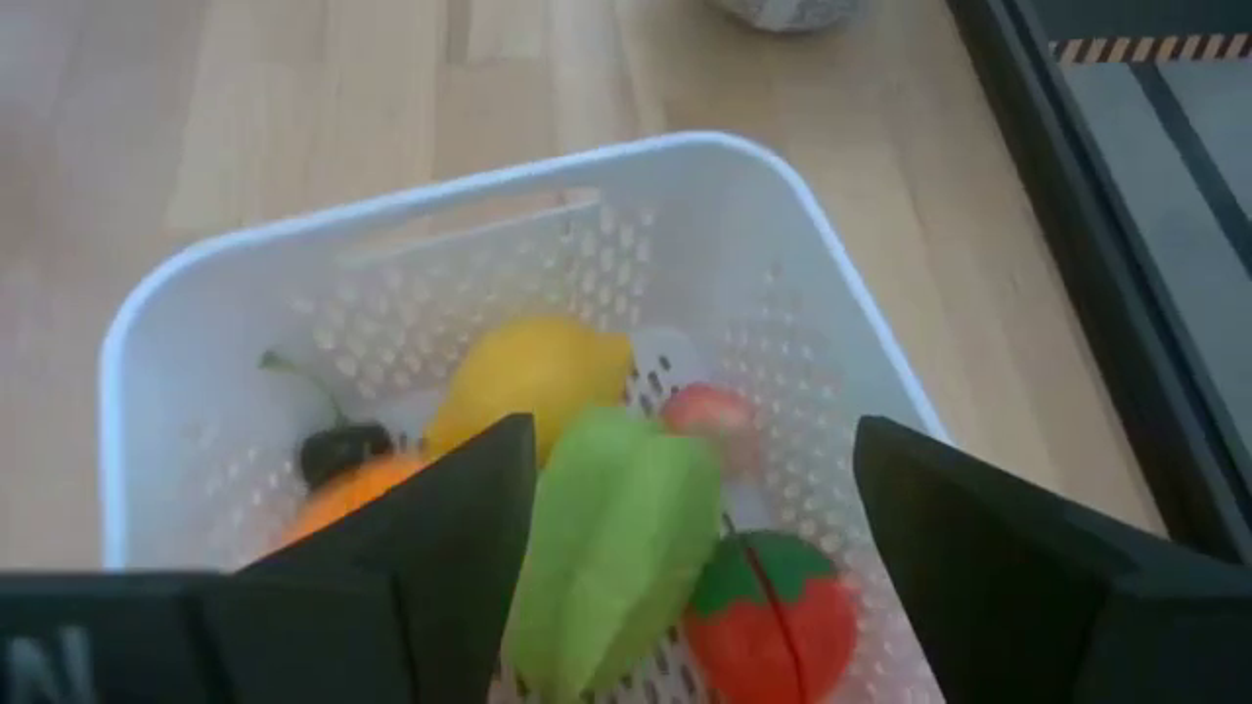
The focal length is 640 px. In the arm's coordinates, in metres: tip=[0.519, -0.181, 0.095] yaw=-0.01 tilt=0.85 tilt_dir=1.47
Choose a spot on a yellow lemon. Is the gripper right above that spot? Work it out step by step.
Yellow lemon: pixel (529, 376)
Spot straight below the gripper: (649, 516)
Offset right in the picture ≈ -0.030 m
Offset up in the picture ≈ 0.037 m
Picture right, in the arm's axes = (cos(yaw), sin(yaw)) = (cos(-0.01), sin(-0.01)) = (1.000, -0.010)
Picture up, in the arm's axes = (-sin(yaw), cos(yaw)) = (0.010, 1.000)
Move = offset right * picture right + offset up * picture up = -0.030 * (1.000, -0.010) + 0.037 * (0.010, 1.000) = (-0.030, 0.037) m
Target = tip + move = (0.519, -0.181) + (-0.030, 0.037) = (0.489, -0.144) m
Length of the move = sqrt((-0.030)^2 + 0.037^2) = 0.048 m
Lined up (within 0.02 m)? 0.048 >= 0.02, so no
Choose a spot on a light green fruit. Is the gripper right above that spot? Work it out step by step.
Light green fruit: pixel (617, 538)
Spot straight below the gripper: (649, 516)
Offset right in the picture ≈ -0.007 m
Offset up in the picture ≈ -0.005 m
Picture right, in the arm's axes = (cos(yaw), sin(yaw)) = (cos(-0.01), sin(-0.01)) = (1.000, -0.010)
Picture up, in the arm's axes = (-sin(yaw), cos(yaw)) = (0.010, 1.000)
Move = offset right * picture right + offset up * picture up = -0.007 * (1.000, -0.010) + (-0.005) * (0.010, 1.000) = (-0.007, -0.005) m
Target = tip + move = (0.519, -0.181) + (-0.007, -0.005) = (0.512, -0.186) m
Length of the move = sqrt((-0.007)^2 + (-0.005)^2) = 0.009 m
Lined up (within 0.02 m)? 0.009 < 0.02, so yes
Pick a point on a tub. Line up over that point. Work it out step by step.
Tub: pixel (237, 294)
Spot straight below the gripper: (649, 516)
Offset right in the picture ≈ -0.092 m
Offset up in the picture ≈ 0.039 m
Picture right, in the arm's axes = (cos(yaw), sin(yaw)) = (cos(-0.01), sin(-0.01)) = (1.000, -0.010)
Picture up, in the arm's axes = (-sin(yaw), cos(yaw)) = (0.010, 1.000)
Move = offset right * picture right + offset up * picture up = -0.092 * (1.000, -0.010) + 0.039 * (0.010, 1.000) = (-0.092, 0.040) m
Target = tip + move = (0.519, -0.181) + (-0.092, 0.040) = (0.427, -0.141) m
Length of the move = sqrt((-0.092)^2 + 0.040^2) = 0.100 m
Lined up already (within 0.02 m)? 0.100 >= 0.02, so no
